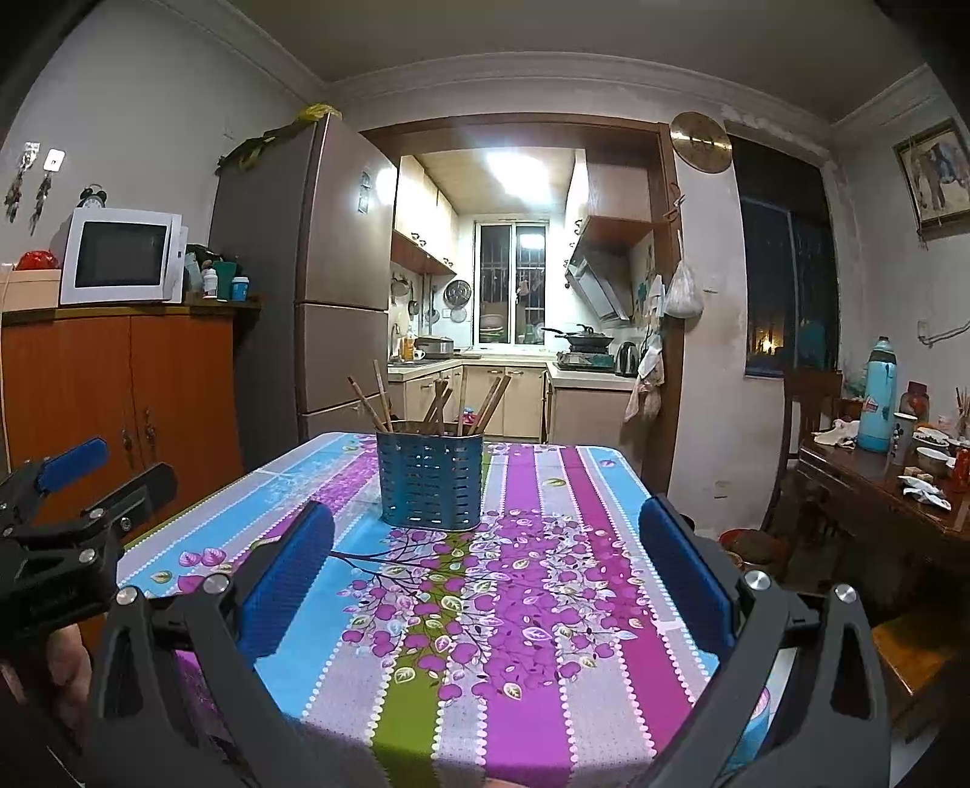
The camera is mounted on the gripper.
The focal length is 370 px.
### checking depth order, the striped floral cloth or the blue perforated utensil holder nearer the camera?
The striped floral cloth.

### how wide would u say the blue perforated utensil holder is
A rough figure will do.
About 14 cm.

